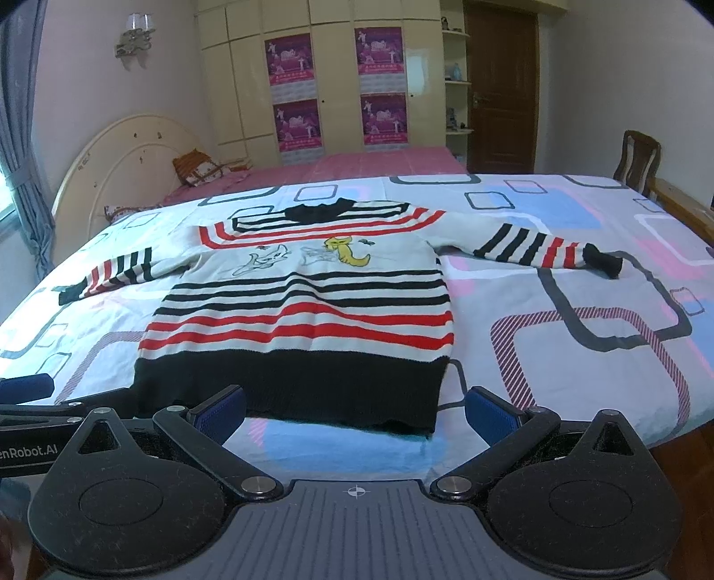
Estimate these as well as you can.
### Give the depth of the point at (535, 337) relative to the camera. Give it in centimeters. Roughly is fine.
37

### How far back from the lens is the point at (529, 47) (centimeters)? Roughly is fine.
219

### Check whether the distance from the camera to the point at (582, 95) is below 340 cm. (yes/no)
Yes.

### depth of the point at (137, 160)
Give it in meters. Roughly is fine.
1.40

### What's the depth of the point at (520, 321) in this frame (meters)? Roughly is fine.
0.40

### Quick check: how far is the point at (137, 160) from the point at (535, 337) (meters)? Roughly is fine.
1.96

